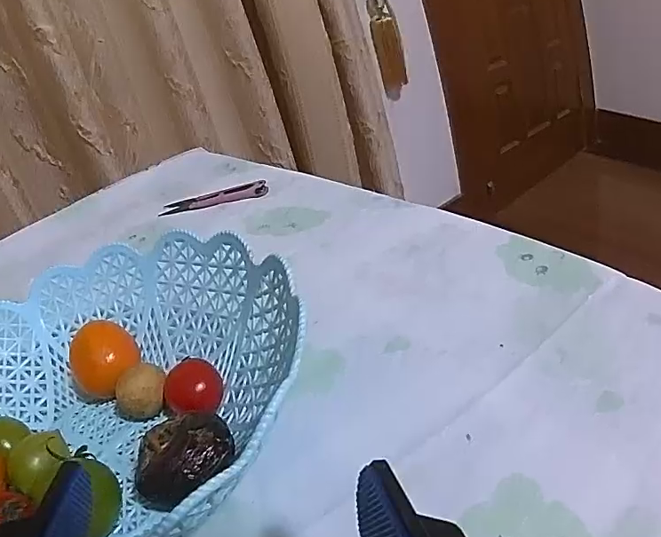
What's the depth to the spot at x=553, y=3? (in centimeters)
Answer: It's 182.4 centimeters away.
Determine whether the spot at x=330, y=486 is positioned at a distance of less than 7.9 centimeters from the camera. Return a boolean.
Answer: False
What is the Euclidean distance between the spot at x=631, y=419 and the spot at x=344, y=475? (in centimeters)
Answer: About 11.4 centimeters apart.
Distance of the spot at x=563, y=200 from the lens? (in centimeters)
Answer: About 190.8 centimeters.
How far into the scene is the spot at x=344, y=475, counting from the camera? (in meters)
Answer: Approximately 0.190 meters.
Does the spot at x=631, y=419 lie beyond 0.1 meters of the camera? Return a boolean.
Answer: True
